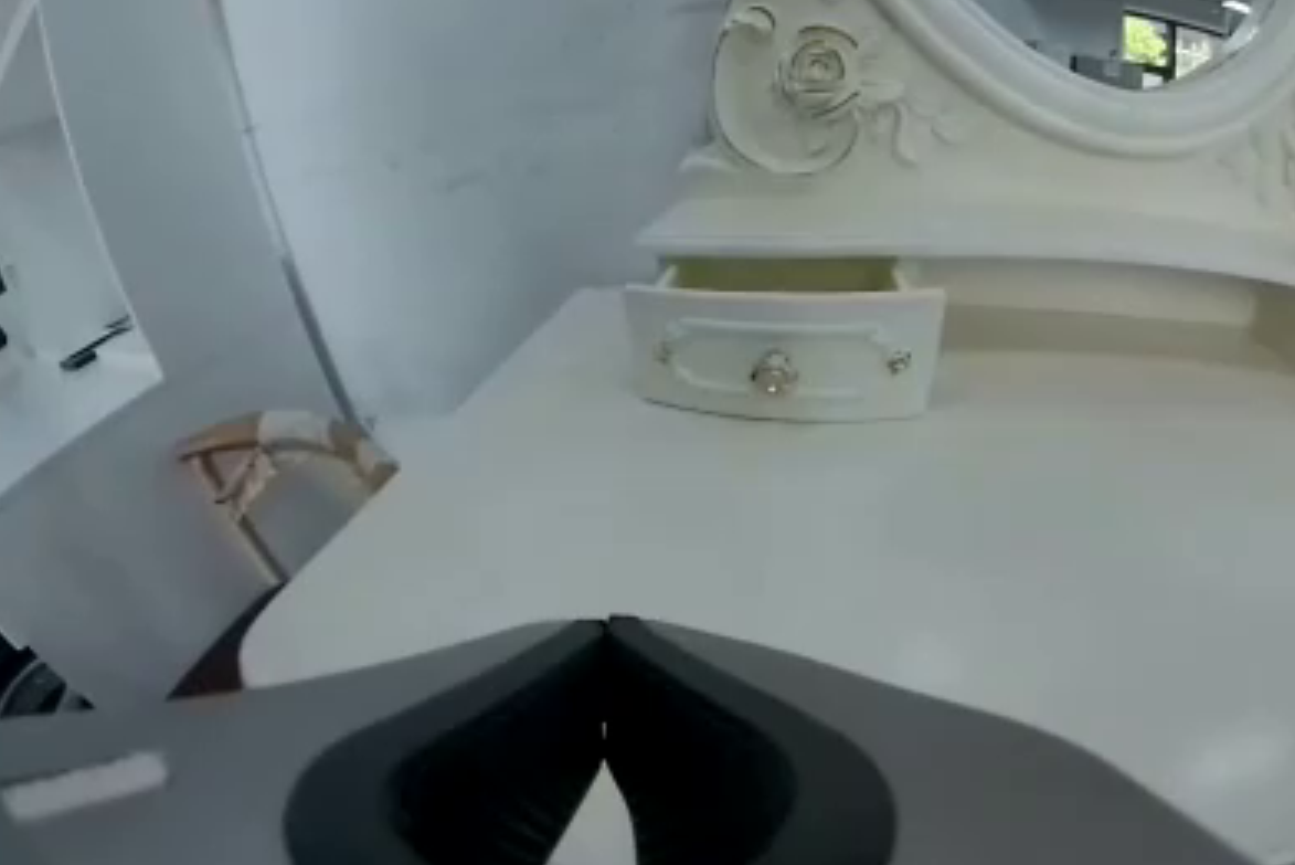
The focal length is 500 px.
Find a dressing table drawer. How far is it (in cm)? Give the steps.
Location: (770, 343)
Endpoints: (630, 339), (938, 339)
Span in pixels = 938 - 630 = 308 px
Physical span ≈ 17.9 cm
Distance = focal length × physical span / span in pixels = 500 × 17.9 / 308 = 29.1 cm
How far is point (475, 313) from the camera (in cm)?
63.2
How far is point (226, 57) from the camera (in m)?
0.548
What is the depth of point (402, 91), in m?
0.511
